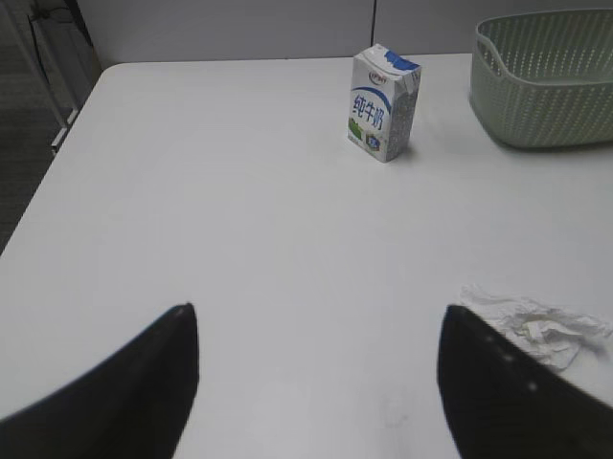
the spot at pixel (267, 81) depth (metres) = 0.639
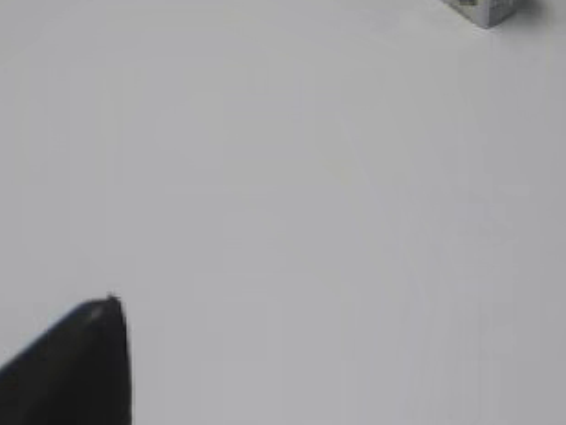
the spot at pixel (425, 59) depth (metres) = 0.495
